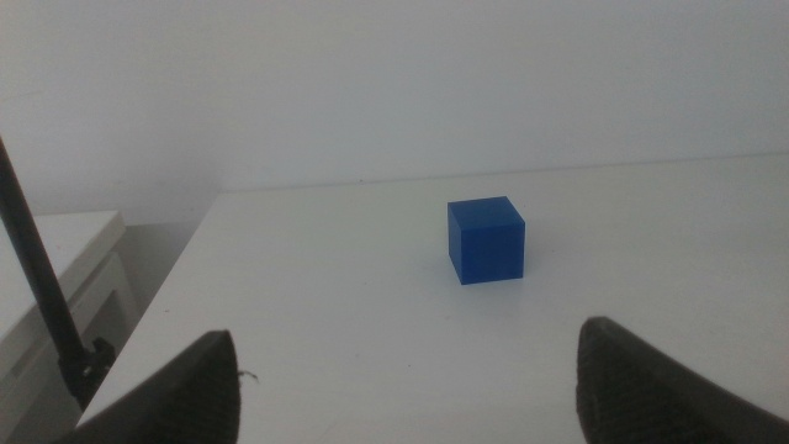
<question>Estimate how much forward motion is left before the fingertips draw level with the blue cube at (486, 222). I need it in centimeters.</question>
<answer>about 29.5 cm</answer>
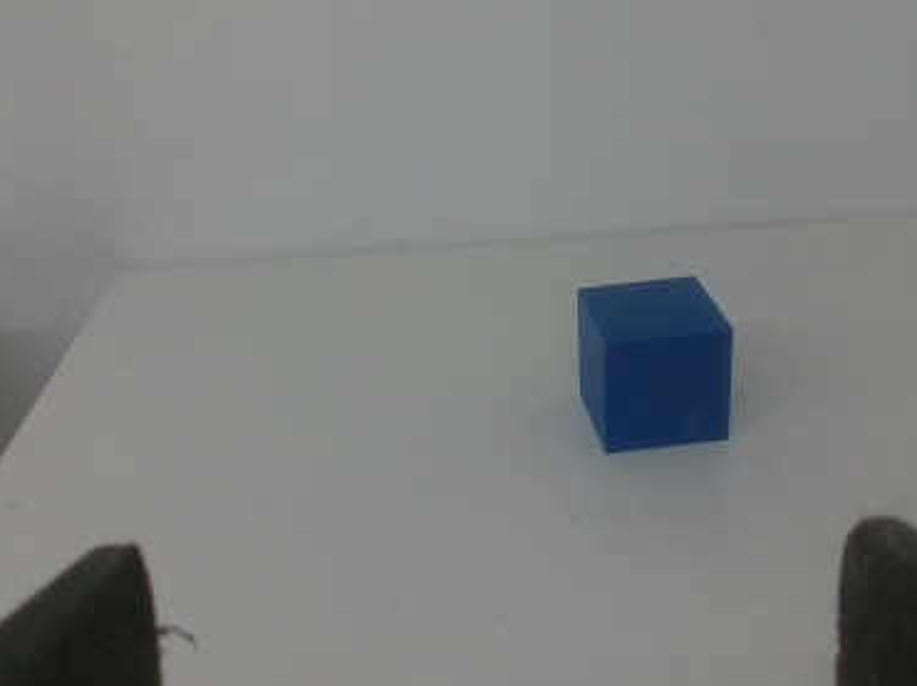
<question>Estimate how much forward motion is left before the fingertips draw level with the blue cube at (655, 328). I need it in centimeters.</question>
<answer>about 29.5 cm</answer>
